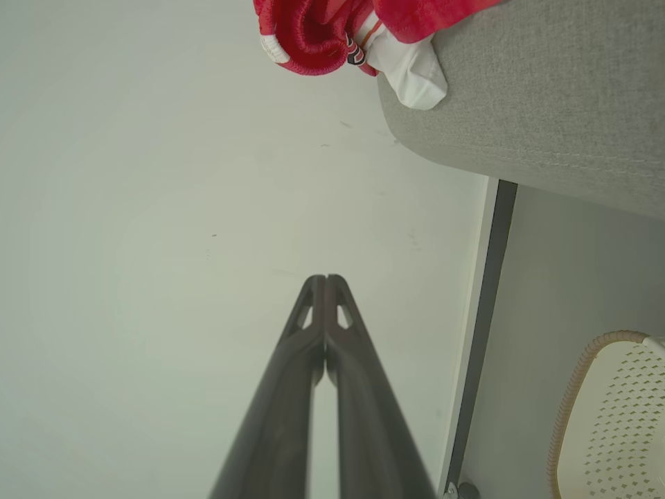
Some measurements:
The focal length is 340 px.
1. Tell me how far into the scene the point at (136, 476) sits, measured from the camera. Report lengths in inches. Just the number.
32.3
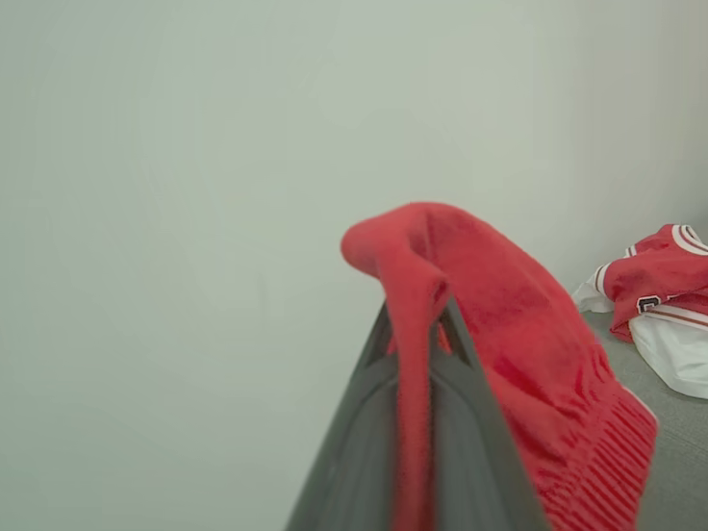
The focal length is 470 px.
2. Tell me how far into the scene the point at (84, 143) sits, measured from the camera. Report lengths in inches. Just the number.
17.9
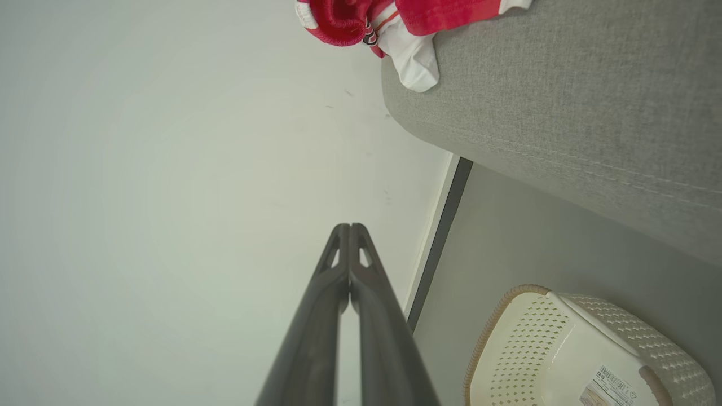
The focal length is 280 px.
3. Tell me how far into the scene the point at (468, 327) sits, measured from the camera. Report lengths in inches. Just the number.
27.3
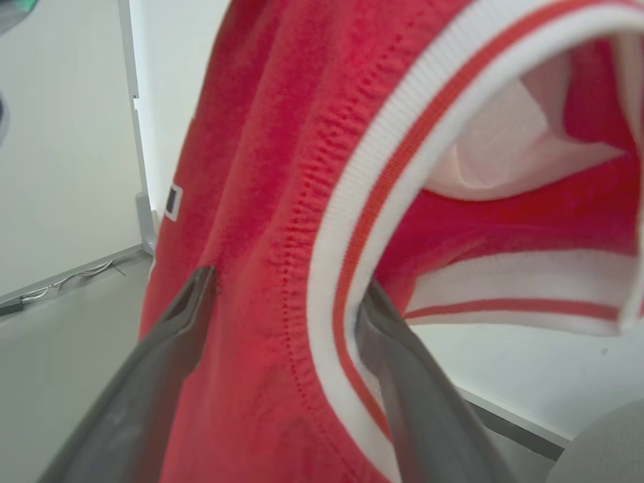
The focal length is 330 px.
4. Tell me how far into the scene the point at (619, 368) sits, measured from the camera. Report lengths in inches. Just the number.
19.7
